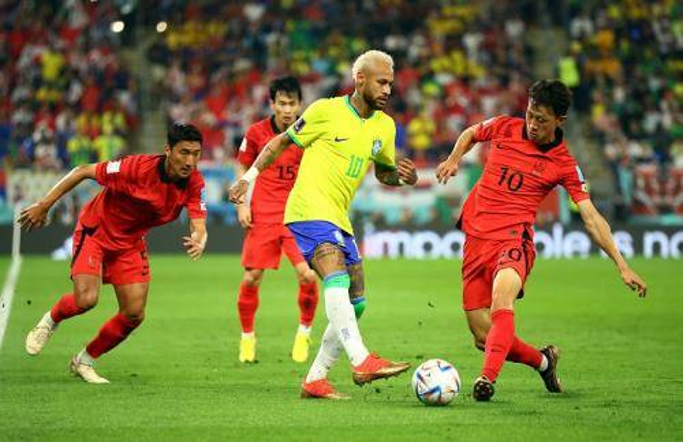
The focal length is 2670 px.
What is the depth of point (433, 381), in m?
17.05
